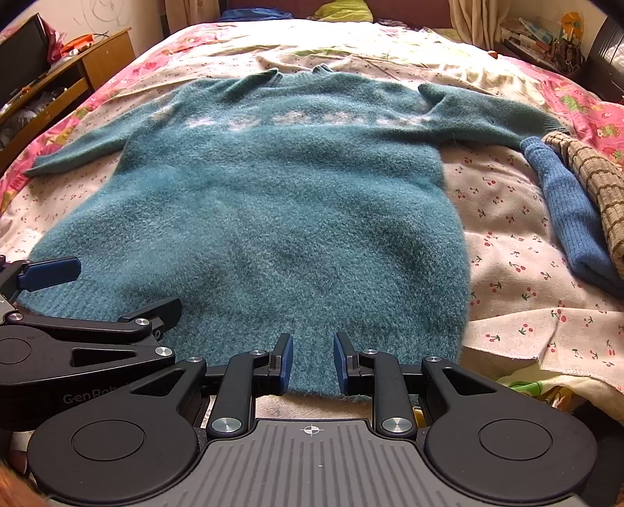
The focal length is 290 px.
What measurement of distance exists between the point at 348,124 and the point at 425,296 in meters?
0.268

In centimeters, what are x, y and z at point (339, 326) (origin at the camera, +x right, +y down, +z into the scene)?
(1.8, 3.9, 19.8)

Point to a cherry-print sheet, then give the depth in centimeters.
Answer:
[515,242], 26.5 centimeters

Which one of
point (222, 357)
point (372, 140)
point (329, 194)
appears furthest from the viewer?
point (372, 140)

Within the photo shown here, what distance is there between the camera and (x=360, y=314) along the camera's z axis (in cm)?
20.0

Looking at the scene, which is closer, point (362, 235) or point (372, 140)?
point (362, 235)

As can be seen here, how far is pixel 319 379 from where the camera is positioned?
179mm

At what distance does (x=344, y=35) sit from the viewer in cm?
72.4

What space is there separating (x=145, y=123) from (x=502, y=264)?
49.0 cm

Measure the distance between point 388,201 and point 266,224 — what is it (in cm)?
11.0

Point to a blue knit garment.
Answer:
(569, 218)

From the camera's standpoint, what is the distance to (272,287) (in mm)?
217

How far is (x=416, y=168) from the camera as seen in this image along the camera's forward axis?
297 mm

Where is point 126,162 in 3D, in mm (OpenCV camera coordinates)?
(-257, -149, 321)

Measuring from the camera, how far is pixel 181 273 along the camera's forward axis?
21.5 cm

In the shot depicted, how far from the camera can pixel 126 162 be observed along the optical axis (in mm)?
321

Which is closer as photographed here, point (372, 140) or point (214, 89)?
point (372, 140)

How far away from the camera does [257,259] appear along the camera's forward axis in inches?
9.09

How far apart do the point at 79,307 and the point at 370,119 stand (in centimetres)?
41.0
